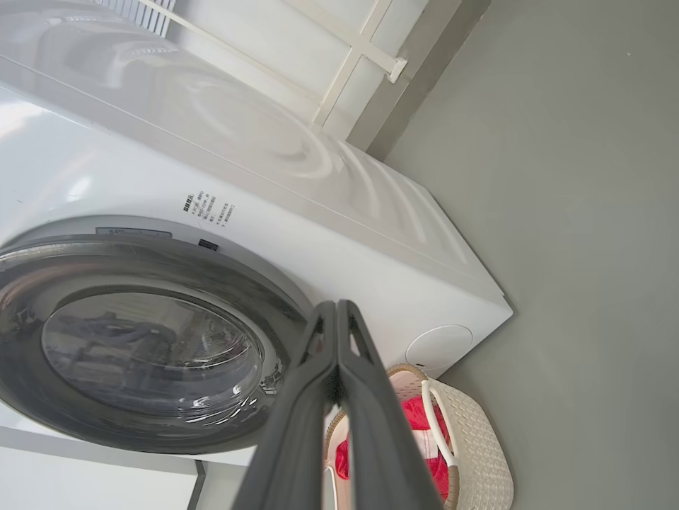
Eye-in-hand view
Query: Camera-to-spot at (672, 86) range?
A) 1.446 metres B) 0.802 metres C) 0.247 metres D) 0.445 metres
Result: D
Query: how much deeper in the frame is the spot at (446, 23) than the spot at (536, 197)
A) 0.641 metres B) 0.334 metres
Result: B
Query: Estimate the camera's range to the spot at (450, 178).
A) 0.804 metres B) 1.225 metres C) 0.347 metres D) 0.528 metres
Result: A
